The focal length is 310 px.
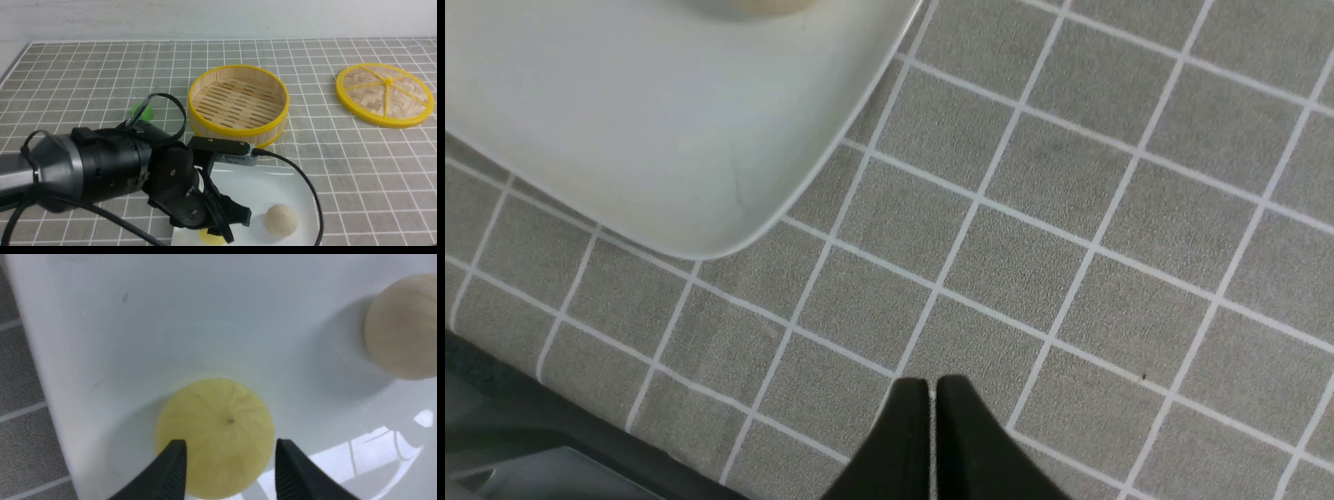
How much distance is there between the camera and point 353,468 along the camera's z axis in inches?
7.32

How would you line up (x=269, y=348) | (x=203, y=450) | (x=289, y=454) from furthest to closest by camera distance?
(x=269, y=348) → (x=203, y=450) → (x=289, y=454)

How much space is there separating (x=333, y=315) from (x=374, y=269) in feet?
0.114

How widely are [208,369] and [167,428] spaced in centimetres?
3.7

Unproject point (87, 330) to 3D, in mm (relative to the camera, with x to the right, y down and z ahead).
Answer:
(-61, -23, 141)

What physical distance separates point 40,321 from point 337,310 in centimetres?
14.6

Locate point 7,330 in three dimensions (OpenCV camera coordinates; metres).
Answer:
(-0.097, -0.023, 0.141)

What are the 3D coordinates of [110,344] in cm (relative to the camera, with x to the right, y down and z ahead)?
(-5.2, -1.7, 14.6)

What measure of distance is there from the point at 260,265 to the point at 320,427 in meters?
0.096

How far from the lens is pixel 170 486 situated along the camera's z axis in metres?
0.087

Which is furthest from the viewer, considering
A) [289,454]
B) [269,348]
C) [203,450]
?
[269,348]

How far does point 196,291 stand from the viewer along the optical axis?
152mm

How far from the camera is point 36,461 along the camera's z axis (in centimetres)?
15.1

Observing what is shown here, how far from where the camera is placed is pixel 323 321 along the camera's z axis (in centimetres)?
16.9

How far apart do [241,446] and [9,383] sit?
0.111 m

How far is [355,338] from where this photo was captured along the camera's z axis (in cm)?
17.4

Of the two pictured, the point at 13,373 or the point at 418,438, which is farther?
the point at 418,438

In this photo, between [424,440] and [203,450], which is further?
[424,440]

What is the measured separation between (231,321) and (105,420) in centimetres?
7.9

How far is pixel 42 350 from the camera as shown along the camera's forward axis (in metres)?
0.131

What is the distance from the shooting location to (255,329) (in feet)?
0.531

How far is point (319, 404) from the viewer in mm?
176

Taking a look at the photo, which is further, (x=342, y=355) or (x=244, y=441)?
(x=342, y=355)
